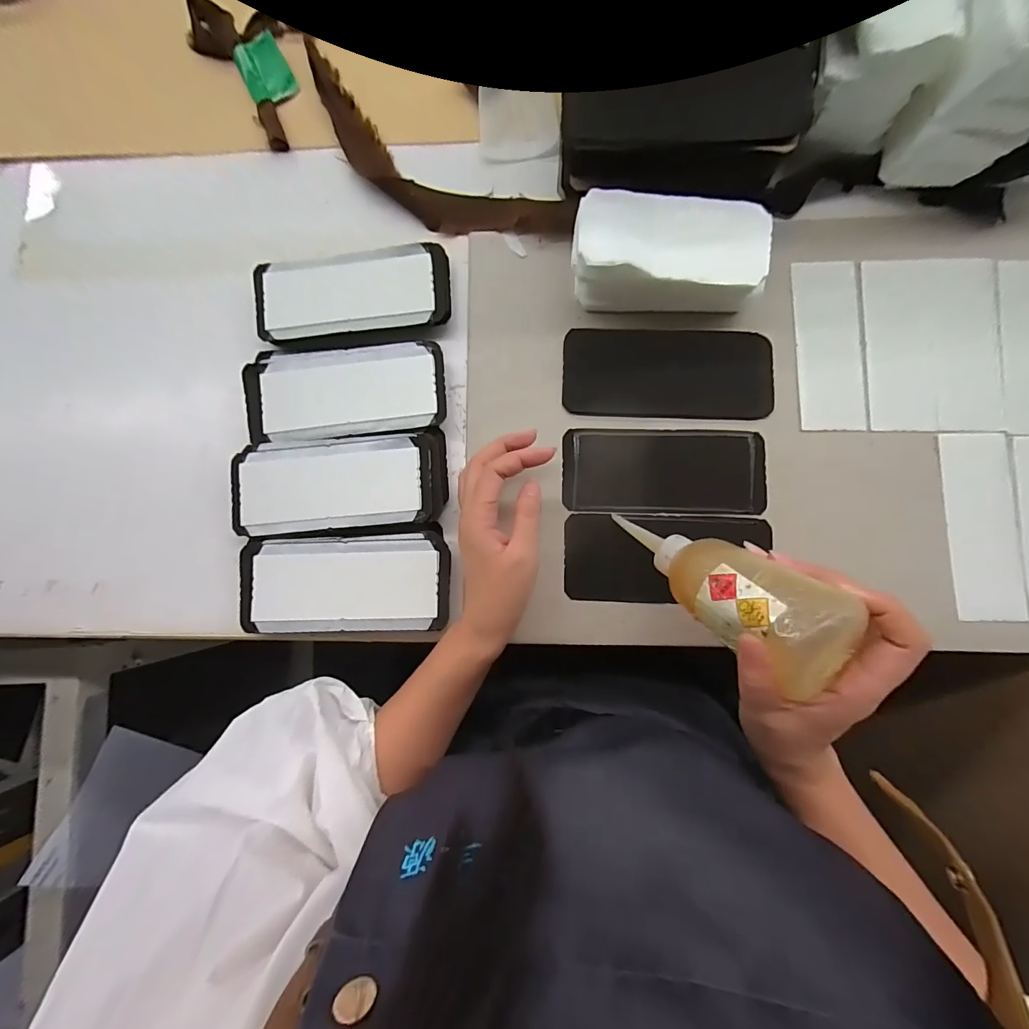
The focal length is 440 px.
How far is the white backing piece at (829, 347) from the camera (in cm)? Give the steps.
Edges: (822, 262), (834, 431)
Real size ≈ 14.3 cm
Size in pixels = √((834 − 822)² + (431 − 262)²) = 169 px
Distance from the camera = focal length × real size / size in pixels = 440 × 14.3 / 169 = 37.2 cm
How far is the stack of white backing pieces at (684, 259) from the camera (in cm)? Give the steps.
Edges: (571, 248), (770, 260)
Real size ≈ 16.2 cm
Size in pixels = √((770 − 571)² + (260 − 248)²) = 199 px
Distance from the camera = focal length × real size / size in pixels = 440 × 16.2 / 199 = 35.8 cm
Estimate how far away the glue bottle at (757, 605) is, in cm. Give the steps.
Edges: (612, 515), (818, 696)
Real size ≈ 18.0 cm
Size in pixels = √((818 − 612)² + (696 − 515)²) = 274 px
Distance from the camera = focal length × real size / size in pixels = 440 × 18.0 / 274 = 28.9 cm
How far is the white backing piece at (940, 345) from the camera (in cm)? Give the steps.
Edges: (931, 259), (931, 432)
Real size ≈ 14.3 cm
Size in pixels = 432 − 259 = 173 px
Distance from the camera = focal length × real size / size in pixels = 440 × 14.3 / 173 = 36.4 cm
